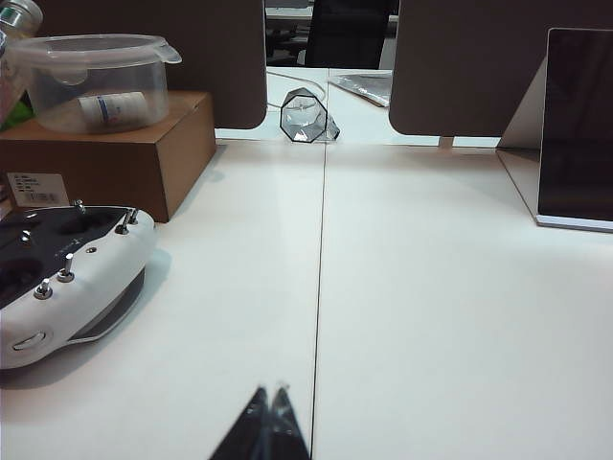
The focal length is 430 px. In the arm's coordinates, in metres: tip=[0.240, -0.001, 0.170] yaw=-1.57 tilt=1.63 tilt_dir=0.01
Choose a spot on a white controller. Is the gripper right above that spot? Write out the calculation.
White controller: pixel (62, 278)
Going straight down, the gripper lands: below the picture
Gap right in the picture ≈ -0.157 m
Gap up in the picture ≈ 0.177 m
Picture right, in the arm's axes = (cos(yaw), sin(yaw)) = (cos(-1.57), sin(-1.57)) = (0.001, -1.000)
Picture up, in the arm's axes = (-sin(yaw), cos(yaw)) = (1.000, 0.001)
Move = gap right * picture right + gap up * picture up = -0.157 * (0.001, -1.000) + 0.177 * (1.000, 0.001) = (0.177, 0.157) m
Target = tip + move = (0.240, -0.001) + (0.177, 0.157) = (0.417, 0.156) m
Distance to move = sqrt(0.177^2 + 0.157^2) = 0.237 m
Lined up (within 0.02 m)? 0.237 >= 0.02, so no
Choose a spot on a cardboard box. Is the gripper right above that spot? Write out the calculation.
Cardboard box: pixel (115, 153)
Going straight down, the gripper lands: below the picture
Gap right in the picture ≈ -0.194 m
Gap up in the picture ≈ 0.359 m
Picture right, in the arm's axes = (cos(yaw), sin(yaw)) = (cos(-1.57), sin(-1.57)) = (0.001, -1.000)
Picture up, in the arm's axes = (-sin(yaw), cos(yaw)) = (1.000, 0.001)
Move = gap right * picture right + gap up * picture up = -0.194 * (0.001, -1.000) + 0.359 * (1.000, 0.001) = (0.359, 0.194) m
Target = tip + move = (0.240, -0.001) + (0.359, 0.194) = (0.599, 0.193) m
Distance to move = sqrt(0.359^2 + 0.194^2) = 0.408 m
Lined up (within 0.02 m)? 0.408 >= 0.02, so no
